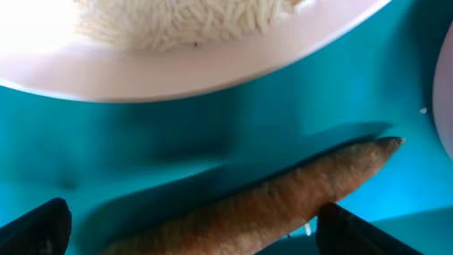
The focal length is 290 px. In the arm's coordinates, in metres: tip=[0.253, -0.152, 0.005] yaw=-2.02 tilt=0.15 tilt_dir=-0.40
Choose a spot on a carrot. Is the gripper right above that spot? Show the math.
Carrot: at (206, 241)
Where the gripper would land: (192, 193)
Offset right in the picture ≈ 0.005 m
Offset up in the picture ≈ -0.011 m
Picture right, in the arm's axes = (cos(yaw), sin(yaw)) = (cos(-2.02), sin(-2.02)) = (-0.434, -0.901)
Picture up, in the arm's axes = (-sin(yaw), cos(yaw)) = (0.901, -0.434)
Move = offset right × picture right + offset up × picture up = 0.005 × (-0.434, -0.901) + (-0.011) × (0.901, -0.434) = (-0.012, 0.000) m
Goal = tip + move = (0.253, -0.152) + (-0.012, 0.000) = (0.241, -0.152) m
Length of the move = √((-0.012)² + 0.000²) = 0.012 m
Lined up (within 0.02 m)? 0.012 < 0.02, so yes
